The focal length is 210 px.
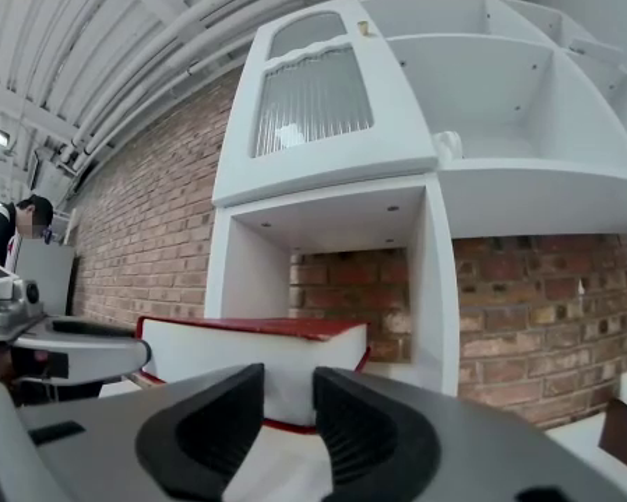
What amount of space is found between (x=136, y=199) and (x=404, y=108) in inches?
55.52

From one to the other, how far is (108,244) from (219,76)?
133.8cm

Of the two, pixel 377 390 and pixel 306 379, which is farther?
pixel 306 379

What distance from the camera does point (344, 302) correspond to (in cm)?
49.9

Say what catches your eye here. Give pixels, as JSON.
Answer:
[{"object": "ceiling", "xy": [207, 34]}]

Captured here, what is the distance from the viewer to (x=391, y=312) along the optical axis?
0.46 meters

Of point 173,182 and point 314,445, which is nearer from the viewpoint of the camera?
point 314,445

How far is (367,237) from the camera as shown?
365mm

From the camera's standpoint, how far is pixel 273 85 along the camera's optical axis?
1.094 feet

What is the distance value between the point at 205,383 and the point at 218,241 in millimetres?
244

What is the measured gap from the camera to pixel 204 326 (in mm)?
112

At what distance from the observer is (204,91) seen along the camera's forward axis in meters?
1.10

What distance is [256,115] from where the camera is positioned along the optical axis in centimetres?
31.7

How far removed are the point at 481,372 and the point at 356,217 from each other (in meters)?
0.45

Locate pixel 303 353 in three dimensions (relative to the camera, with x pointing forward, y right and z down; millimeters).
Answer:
(97, -4, 51)

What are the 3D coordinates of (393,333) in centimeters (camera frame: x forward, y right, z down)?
(44.7, 18.4, 18.5)

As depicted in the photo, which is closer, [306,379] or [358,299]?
[306,379]

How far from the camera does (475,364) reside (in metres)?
0.37
